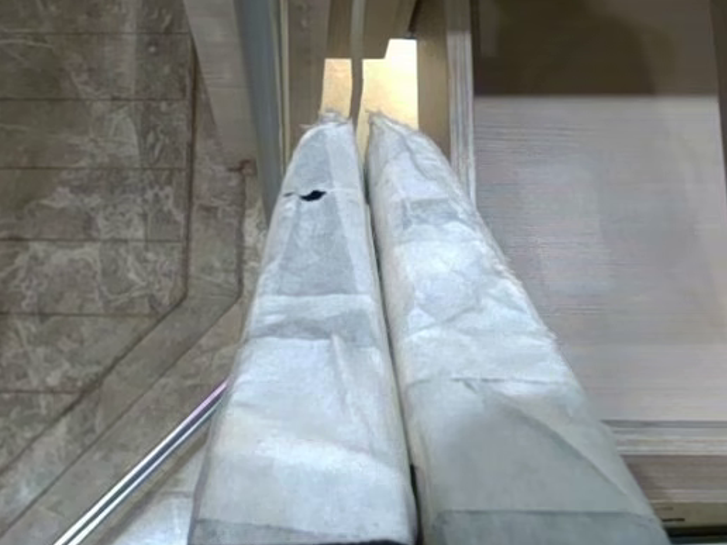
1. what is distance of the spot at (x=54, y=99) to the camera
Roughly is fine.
991 mm
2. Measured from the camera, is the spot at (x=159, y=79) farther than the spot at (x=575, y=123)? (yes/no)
Yes
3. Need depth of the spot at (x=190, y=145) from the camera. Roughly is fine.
999 mm
